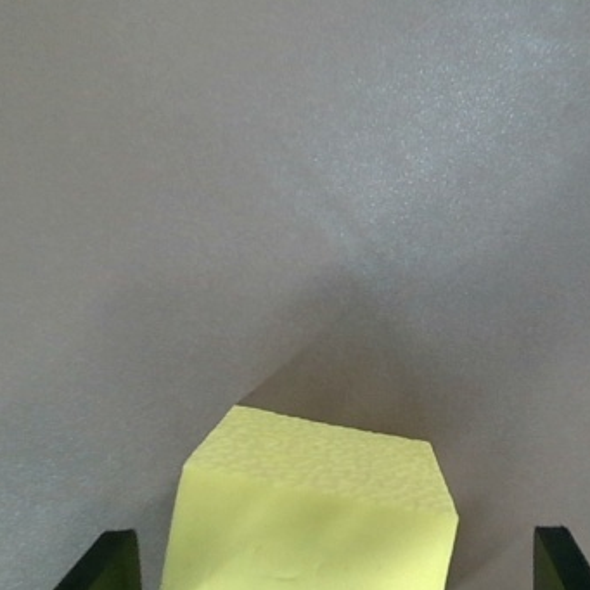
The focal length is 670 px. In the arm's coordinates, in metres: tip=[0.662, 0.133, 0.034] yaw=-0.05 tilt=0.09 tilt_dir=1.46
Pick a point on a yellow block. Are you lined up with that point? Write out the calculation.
Yellow block: pixel (310, 571)
Spot straight below the gripper: (337, 538)
Gap right in the image ≈ -0.004 m
Gap up in the image ≈ 0.002 m
Image right, in the arm's axes = (cos(yaw), sin(yaw)) = (cos(-0.05), sin(-0.05)) = (0.999, -0.050)
Image up, in the arm's axes = (-sin(yaw), cos(yaw)) = (0.050, 0.999)
Move = gap right · image right + gap up · image up = -0.004 · (0.999, -0.050) + 0.002 · (0.050, 0.999) = (-0.004, 0.002) m
Goal = tip + move = (0.662, 0.133) + (-0.004, 0.002) = (0.658, 0.135) m
Distance to move = √((-0.004)² + 0.002²) = 0.004 m
Lined up (within 0.02 m)? 0.004 < 0.02, so yes
